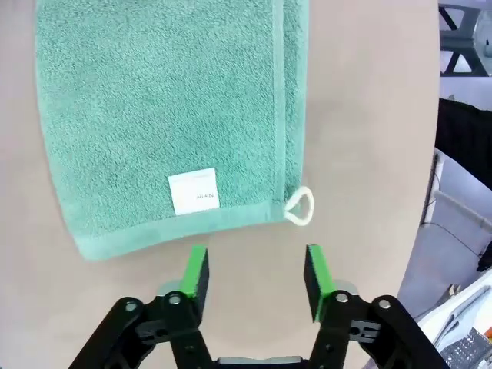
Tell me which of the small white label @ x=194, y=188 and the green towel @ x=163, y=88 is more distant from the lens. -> Seen from the camera, of the small white label @ x=194, y=188 and the green towel @ x=163, y=88 the further one is the small white label.
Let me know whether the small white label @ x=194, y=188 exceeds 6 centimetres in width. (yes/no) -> no
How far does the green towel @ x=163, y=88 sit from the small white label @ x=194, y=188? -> The green towel @ x=163, y=88 lies at a distance from the small white label @ x=194, y=188 of about 73 millimetres.
